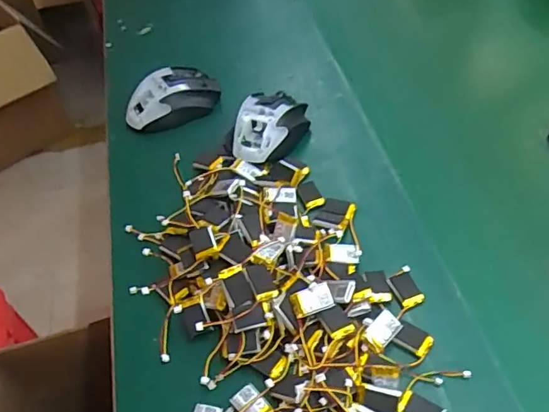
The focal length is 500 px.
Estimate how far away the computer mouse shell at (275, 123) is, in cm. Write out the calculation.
Edges: (232, 128), (309, 128)
Actual size ≈ 8.4 cm
Apparent size = 309 - 232 = 77 px
Depth = focal length · actual size / apparent size = 500 · 8.4 / 77 = 54.5 cm
